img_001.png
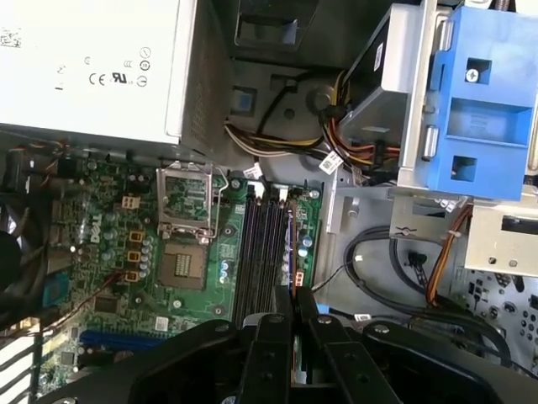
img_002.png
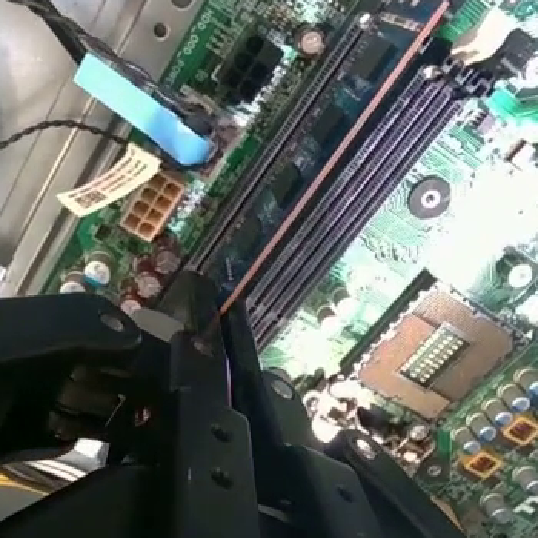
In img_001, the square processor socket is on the left.
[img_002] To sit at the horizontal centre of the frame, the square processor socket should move left.
